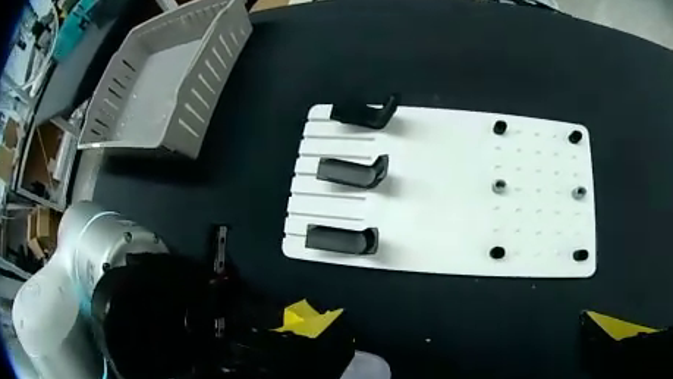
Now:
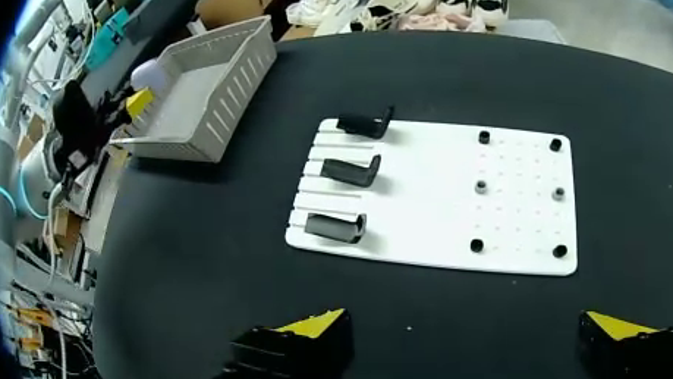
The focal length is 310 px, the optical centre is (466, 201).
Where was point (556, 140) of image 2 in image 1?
[575, 131]
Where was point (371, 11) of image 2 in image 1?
out of view
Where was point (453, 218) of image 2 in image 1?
[471, 221]
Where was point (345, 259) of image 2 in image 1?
[353, 269]
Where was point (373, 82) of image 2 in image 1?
[367, 59]
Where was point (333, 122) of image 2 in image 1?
[325, 110]
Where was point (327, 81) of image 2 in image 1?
[313, 58]
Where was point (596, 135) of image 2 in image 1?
[614, 126]
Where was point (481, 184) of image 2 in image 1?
[500, 183]
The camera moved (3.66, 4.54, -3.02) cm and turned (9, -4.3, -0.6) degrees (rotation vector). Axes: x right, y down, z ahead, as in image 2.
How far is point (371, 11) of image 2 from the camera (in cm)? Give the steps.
In image 1: out of view, so can't triangulate
Estimated depth ≈ 67.4 cm
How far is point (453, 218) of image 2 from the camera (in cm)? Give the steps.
In image 1: (471, 221)
Lens distortion: small
With the camera's turn undone = (471, 221) rotated by (-9, 4.3, 0.6) degrees = (494, 271)
Parallax in y = 271 − 218 = 53 px
Pixels from centre = 271 − 201 = 70 px
Depth = (focal length × move down − pixels from centre × move ahead) / parallax = (310 × 4.54 − 70 × (-3.02)) / 53 = (1407.4 − (-211.4)) / 53 = 1618.8 / 53 = 30.5 cm
